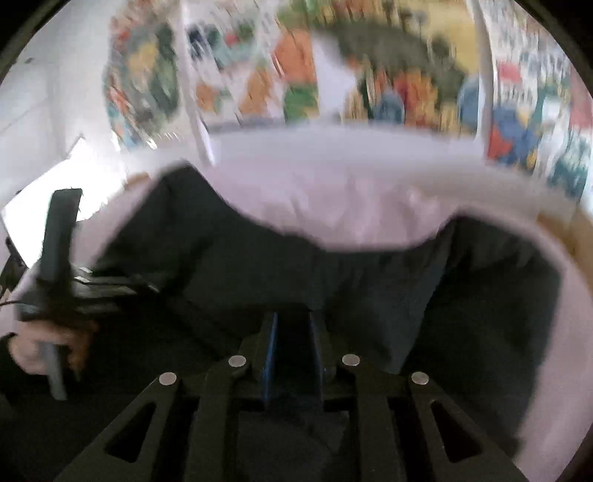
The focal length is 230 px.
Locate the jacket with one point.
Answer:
[371, 289]

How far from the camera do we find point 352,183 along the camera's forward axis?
30.3 centimetres

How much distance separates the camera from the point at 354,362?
0.074 metres

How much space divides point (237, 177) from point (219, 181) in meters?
0.027

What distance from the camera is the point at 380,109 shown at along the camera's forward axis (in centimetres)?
28.6

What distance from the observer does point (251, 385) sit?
6.6 centimetres

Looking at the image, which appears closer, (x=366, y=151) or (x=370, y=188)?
(x=370, y=188)

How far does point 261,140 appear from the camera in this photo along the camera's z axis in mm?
401

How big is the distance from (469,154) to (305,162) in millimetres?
292

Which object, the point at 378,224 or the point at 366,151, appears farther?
the point at 366,151

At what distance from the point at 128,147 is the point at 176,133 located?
1.033ft

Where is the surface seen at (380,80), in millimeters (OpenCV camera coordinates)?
(130, -266, 254)

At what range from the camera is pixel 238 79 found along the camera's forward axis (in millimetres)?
325

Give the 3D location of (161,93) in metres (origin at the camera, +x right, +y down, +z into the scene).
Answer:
(-0.339, -0.410, 0.395)

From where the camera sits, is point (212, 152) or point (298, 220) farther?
point (212, 152)

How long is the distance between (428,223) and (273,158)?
0.308 m

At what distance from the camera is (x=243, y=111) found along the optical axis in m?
0.369

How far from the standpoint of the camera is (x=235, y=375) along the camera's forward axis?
0.066 meters
